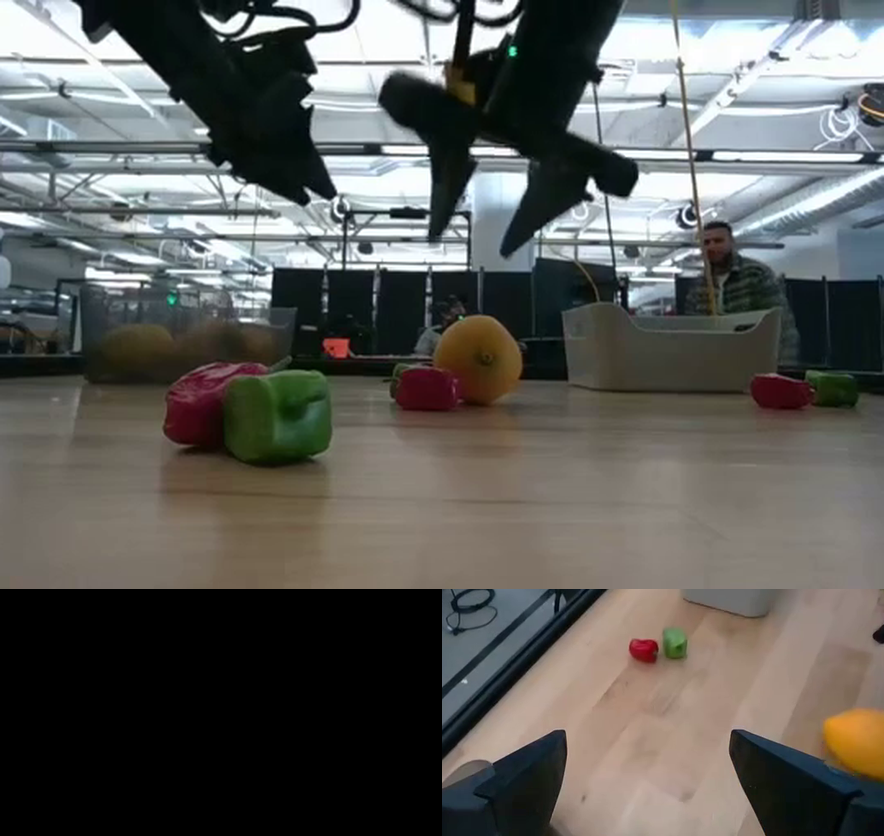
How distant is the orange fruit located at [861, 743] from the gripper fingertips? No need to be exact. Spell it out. Twenty-one centimetres
